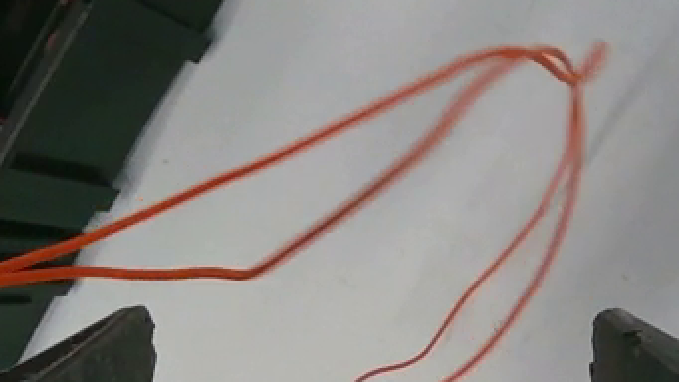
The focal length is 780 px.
the black divided tray at (62, 32) from gripper fingertips (centimetres): 23.5
